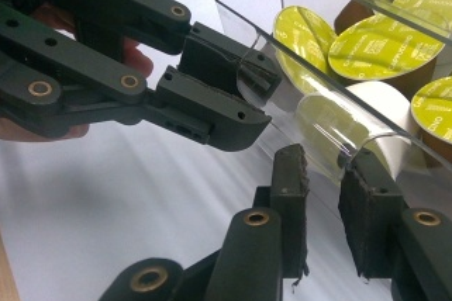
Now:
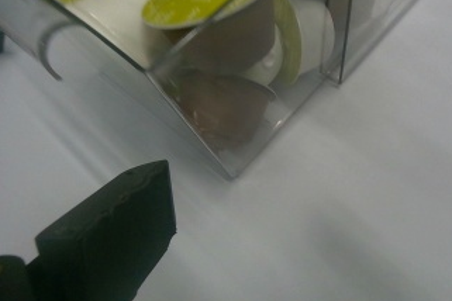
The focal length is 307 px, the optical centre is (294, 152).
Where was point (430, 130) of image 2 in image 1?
out of view
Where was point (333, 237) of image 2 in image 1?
out of view
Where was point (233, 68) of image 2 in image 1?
hidden
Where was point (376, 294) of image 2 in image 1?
out of view
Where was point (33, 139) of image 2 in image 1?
[125, 258]
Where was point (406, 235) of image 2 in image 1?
out of view
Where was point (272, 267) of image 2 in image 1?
out of view
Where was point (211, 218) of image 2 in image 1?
out of view
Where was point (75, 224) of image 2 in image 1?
on the gripper
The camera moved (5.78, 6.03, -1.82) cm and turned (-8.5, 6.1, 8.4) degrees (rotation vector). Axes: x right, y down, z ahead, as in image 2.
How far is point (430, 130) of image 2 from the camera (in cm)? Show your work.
Match in image 1: out of view, so can't triangulate
Estimated depth ≈ 18.3 cm
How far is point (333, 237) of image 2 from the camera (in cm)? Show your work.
Match in image 1: out of view, so can't triangulate
Estimated depth ≈ 15.8 cm
